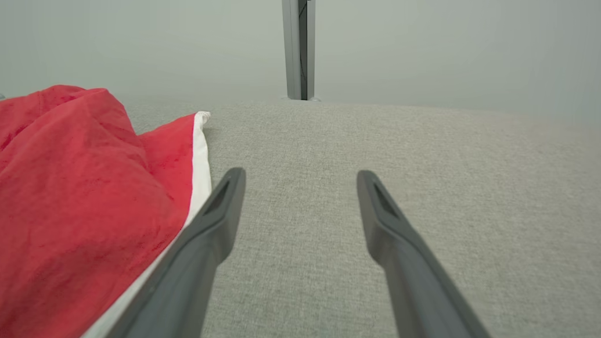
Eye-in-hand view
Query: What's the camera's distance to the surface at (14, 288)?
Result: Its depth is about 12.6 cm.
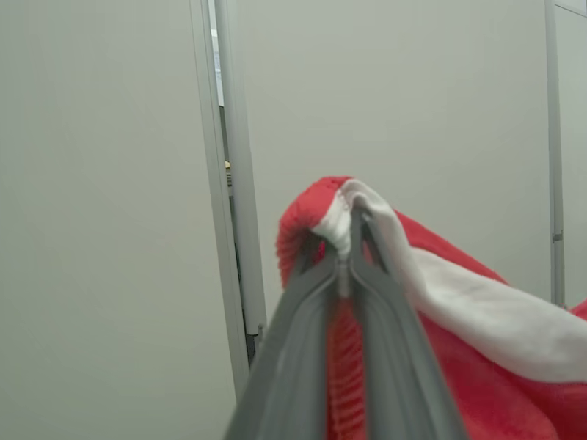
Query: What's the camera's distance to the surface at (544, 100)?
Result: Its depth is about 95.8 cm.
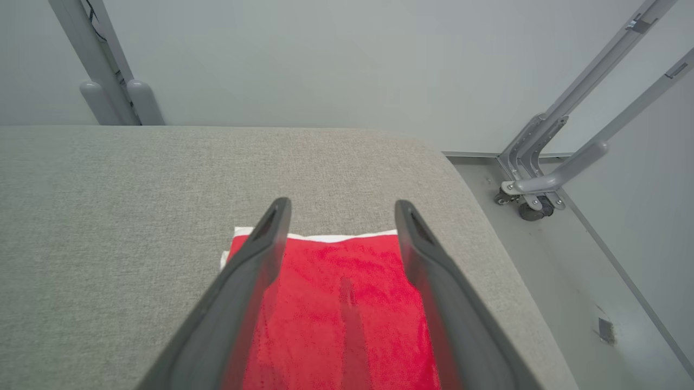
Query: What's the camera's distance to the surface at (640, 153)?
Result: Its depth is about 57.7 cm.
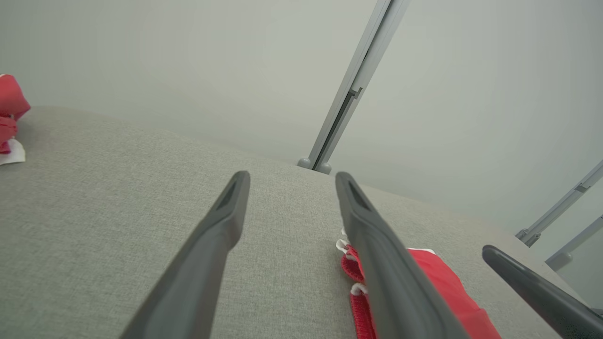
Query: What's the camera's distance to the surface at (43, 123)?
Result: Its depth is about 31.0 cm.
